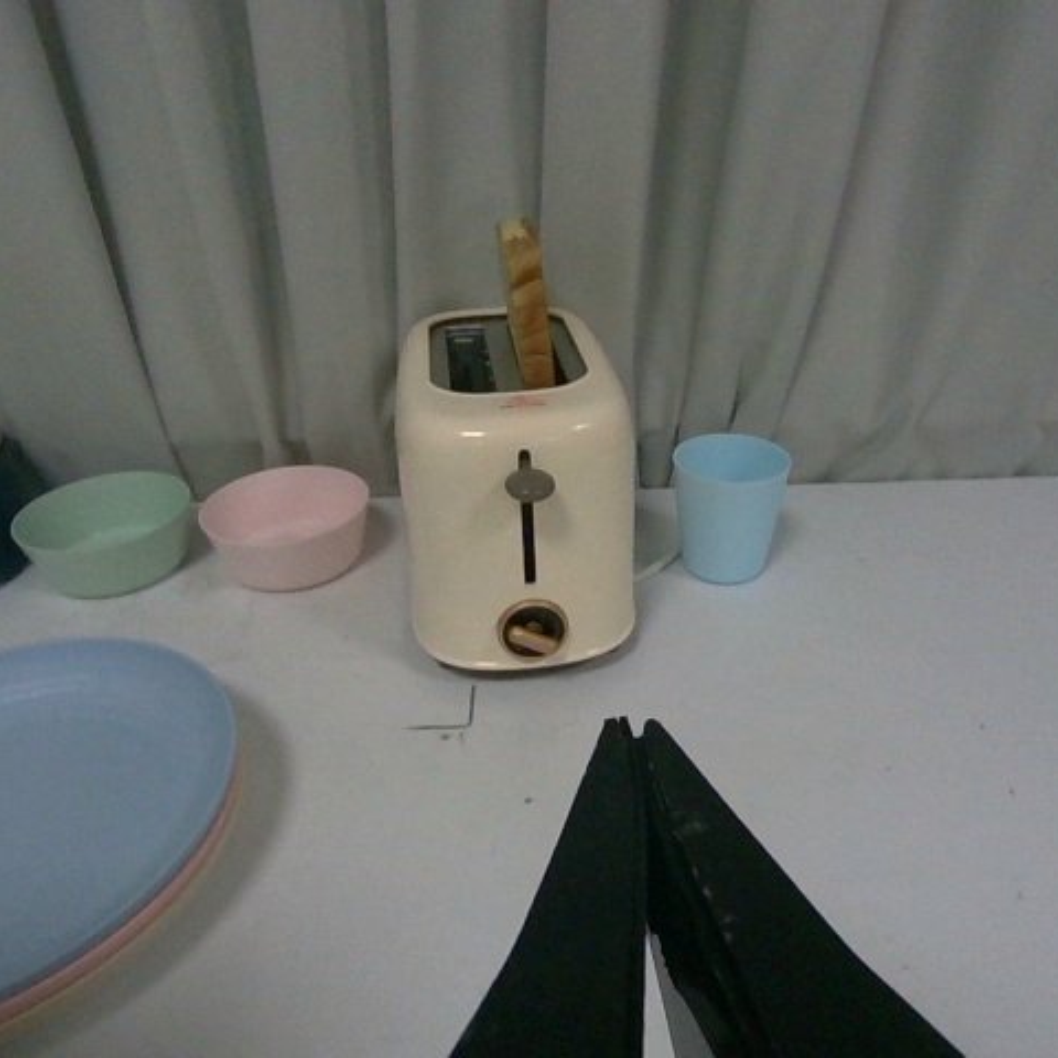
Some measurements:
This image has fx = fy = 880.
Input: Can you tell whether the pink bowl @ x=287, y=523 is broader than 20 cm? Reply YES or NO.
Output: NO.
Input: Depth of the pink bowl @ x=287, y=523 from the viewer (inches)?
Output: 26.1 in or so.
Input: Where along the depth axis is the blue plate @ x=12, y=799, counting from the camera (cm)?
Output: Close to 43.7 cm.
